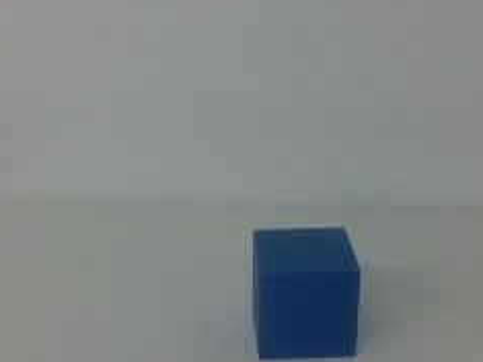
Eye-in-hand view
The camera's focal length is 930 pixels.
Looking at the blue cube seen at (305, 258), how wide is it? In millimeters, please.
51 mm
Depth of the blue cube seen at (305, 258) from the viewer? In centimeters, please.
45.4 cm
